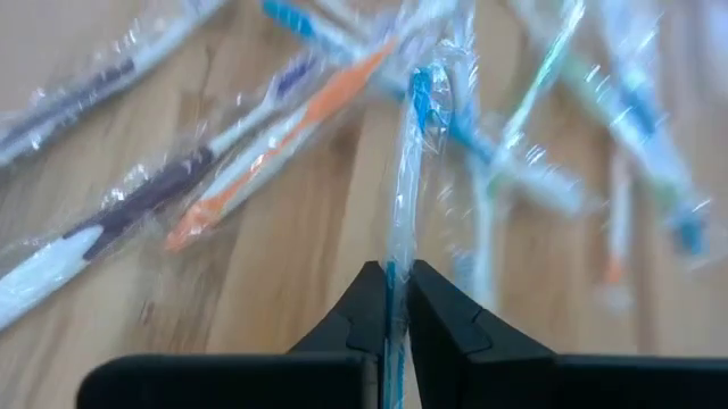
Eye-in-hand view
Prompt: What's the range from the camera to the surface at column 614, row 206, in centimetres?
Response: 21.9 cm

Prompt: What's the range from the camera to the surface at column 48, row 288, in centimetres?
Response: 13.0 cm

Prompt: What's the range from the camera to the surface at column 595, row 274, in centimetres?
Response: 20.5 cm

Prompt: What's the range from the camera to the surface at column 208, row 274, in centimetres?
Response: 14.8 cm

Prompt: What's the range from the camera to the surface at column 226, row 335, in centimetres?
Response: 14.5 cm

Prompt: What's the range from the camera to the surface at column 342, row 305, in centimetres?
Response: 7.5 cm

